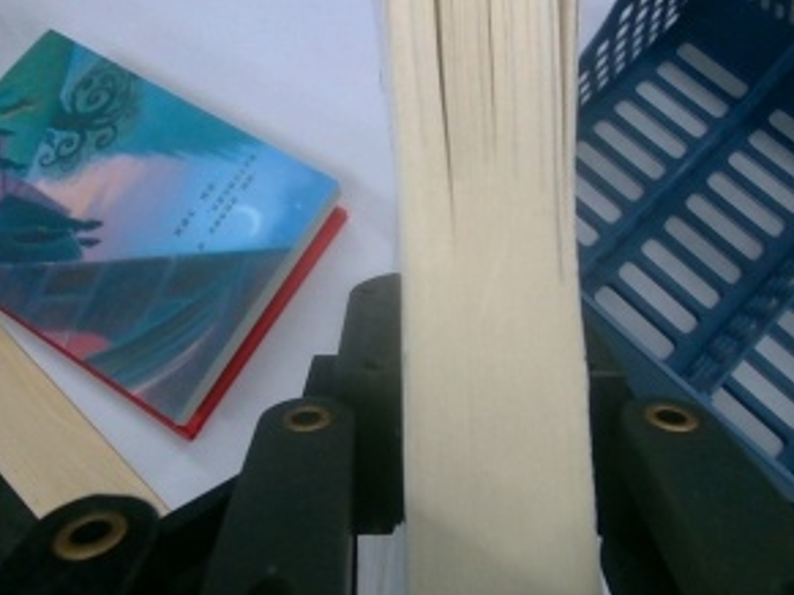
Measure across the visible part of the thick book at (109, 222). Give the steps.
Actual size ≈ 16.9 cm
Opposite edges: (33, 332), (192, 103)
Apparent size = √((192 − 33)² + (332 − 103)²) = 279 px
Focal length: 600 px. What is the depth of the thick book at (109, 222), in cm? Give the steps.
Distance from the camera = focal length × actual size ÷ apparent size = 600 × 16.9 ÷ 279 = 36.3 cm
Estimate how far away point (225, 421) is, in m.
0.365
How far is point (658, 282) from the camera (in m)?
0.382
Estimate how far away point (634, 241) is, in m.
0.392
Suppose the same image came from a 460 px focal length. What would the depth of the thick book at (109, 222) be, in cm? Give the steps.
Distance from the camera = focal length × actual size ÷ apparent size = 460 × 16.9 ÷ 279 = 27.9 cm
